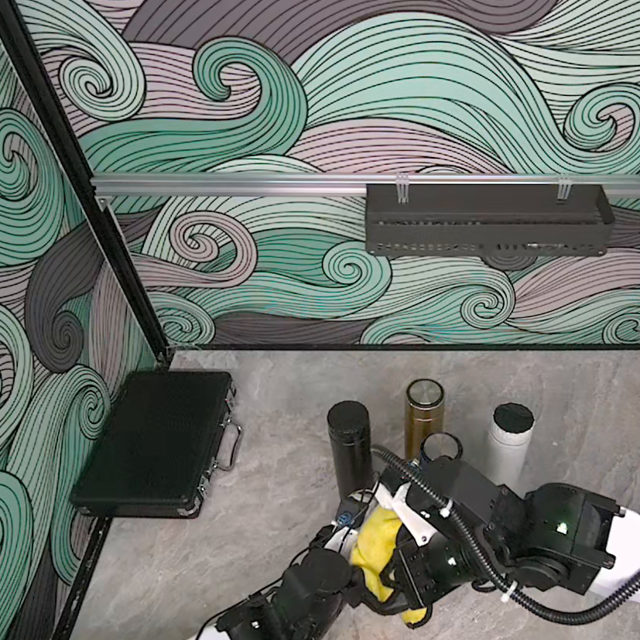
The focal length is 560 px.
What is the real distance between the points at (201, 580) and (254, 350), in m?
0.525
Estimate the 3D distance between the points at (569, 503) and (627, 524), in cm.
4.8
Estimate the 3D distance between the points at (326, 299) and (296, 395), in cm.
21.3
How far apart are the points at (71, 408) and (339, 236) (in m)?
0.564
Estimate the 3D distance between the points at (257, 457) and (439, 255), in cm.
51.5
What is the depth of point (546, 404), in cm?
114.2
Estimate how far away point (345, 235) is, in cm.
107.6
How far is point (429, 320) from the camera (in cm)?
122.6
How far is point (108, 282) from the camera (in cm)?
107.8
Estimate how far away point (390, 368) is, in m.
1.207
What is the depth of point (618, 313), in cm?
122.1
